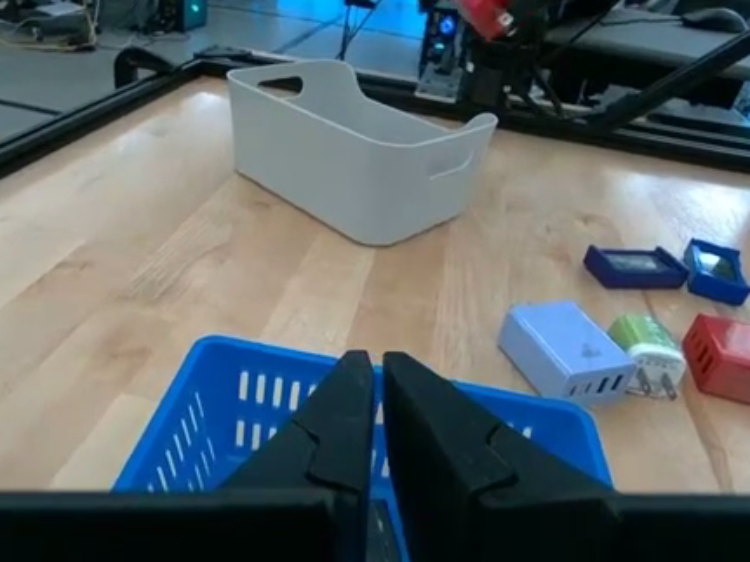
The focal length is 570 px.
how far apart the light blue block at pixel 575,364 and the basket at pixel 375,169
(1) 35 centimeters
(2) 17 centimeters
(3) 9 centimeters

(2)

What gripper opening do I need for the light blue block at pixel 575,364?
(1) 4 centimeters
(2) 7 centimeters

(2)

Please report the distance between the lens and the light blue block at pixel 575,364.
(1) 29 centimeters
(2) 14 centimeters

(1)

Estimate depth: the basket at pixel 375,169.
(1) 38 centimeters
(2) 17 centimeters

(1)

